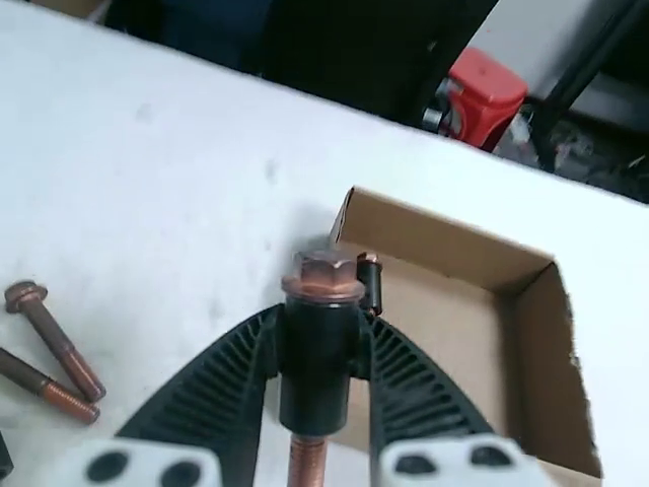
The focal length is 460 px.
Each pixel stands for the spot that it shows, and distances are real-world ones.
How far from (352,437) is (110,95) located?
0.30 meters

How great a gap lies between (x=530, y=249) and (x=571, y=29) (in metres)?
1.19

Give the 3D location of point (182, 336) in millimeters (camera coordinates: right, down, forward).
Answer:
(-75, 53, 251)

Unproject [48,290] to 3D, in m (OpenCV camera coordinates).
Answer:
(-0.147, 0.028, 0.251)

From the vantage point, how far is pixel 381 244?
326 millimetres

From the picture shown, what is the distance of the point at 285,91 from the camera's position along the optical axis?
42.3cm

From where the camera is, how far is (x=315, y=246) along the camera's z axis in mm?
316

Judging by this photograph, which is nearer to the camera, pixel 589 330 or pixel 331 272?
pixel 331 272

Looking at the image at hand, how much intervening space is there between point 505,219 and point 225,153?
0.23 metres

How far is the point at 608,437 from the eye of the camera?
27.8cm

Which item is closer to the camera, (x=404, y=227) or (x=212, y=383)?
(x=212, y=383)

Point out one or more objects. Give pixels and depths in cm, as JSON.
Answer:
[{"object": "bolt", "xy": [322, 275], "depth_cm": 11.1}, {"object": "cardboard box", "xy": [446, 250], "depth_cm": 31.8}, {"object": "black sleeve", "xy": [314, 375], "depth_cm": 11.5}]

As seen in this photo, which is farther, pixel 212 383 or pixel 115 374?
pixel 115 374

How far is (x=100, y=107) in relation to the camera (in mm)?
348

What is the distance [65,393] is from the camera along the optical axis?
8.41 inches

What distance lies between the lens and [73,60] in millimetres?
374

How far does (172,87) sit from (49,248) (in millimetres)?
178

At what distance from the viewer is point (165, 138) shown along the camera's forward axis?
344mm
